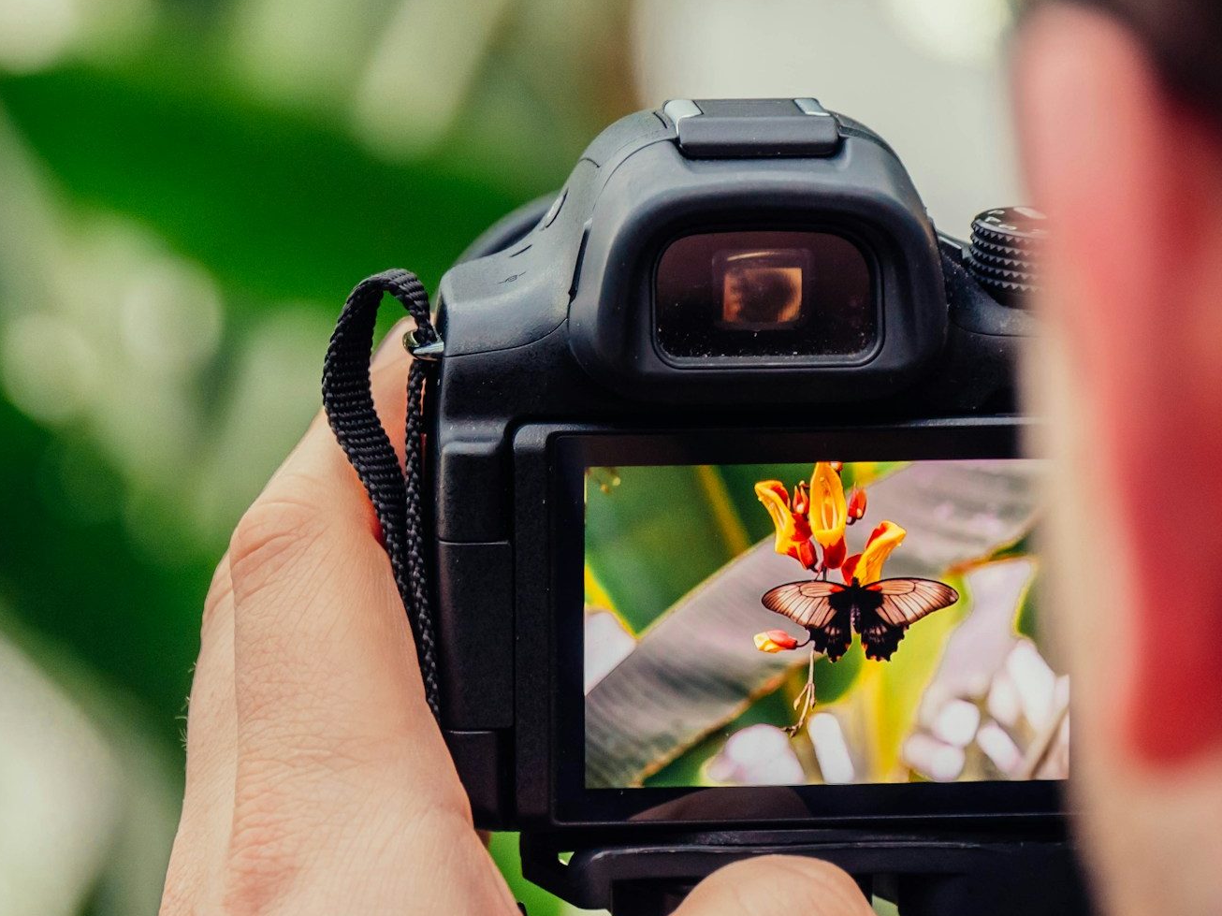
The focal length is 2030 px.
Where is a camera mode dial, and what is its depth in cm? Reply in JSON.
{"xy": [1009, 250], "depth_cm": 25.7}
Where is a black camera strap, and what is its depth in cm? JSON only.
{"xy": [376, 443], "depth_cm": 26.8}
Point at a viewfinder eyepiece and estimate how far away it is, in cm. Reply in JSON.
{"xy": [763, 297], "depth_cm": 25.2}
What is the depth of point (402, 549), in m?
0.267
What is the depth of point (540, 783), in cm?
25.8
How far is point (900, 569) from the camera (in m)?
0.254
